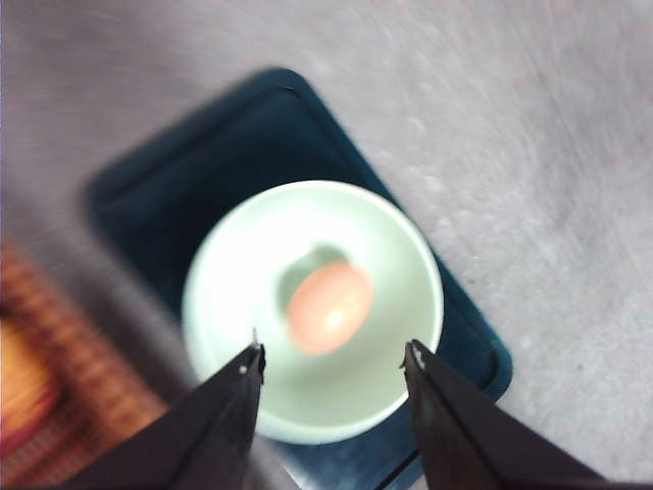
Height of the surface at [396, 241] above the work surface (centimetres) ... 4.9
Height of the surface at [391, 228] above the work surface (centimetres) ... 5.3
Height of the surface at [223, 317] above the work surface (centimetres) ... 3.5
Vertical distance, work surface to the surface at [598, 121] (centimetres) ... 0.0
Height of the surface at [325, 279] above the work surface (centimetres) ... 1.6
